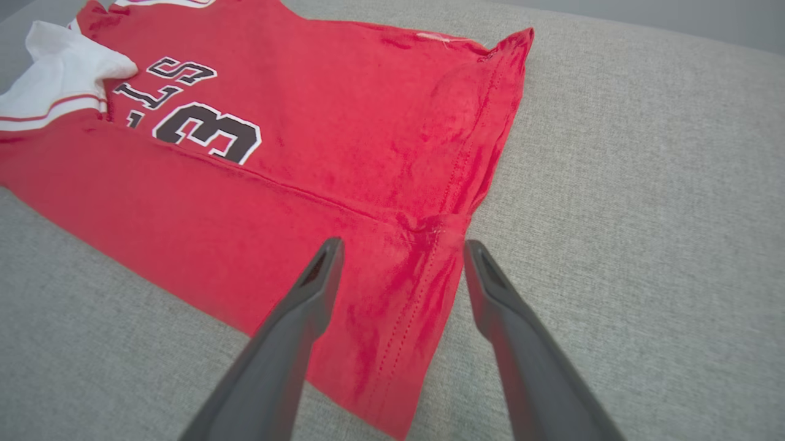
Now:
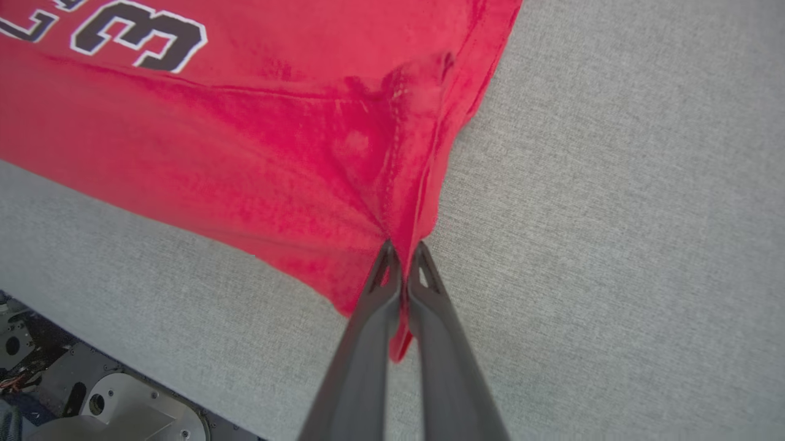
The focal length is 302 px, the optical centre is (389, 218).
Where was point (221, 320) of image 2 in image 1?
out of view
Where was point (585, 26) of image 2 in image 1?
[611, 183]
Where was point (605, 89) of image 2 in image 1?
[648, 246]
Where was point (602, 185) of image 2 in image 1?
[677, 361]
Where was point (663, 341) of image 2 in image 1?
out of view
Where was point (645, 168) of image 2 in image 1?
[719, 335]
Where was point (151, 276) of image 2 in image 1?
out of view
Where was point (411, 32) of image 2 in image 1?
[437, 201]
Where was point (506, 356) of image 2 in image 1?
out of view
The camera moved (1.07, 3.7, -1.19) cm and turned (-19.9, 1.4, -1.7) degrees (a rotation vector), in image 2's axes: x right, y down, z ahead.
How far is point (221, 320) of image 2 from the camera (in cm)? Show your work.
Match in image 1: out of view, so can't triangulate
Depth by eye ~ 17.3 cm
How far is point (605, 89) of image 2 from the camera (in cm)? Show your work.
Match in image 1: (648, 246)
Lens distortion: too large to triangulate
Depth by eye ~ 16.2 cm
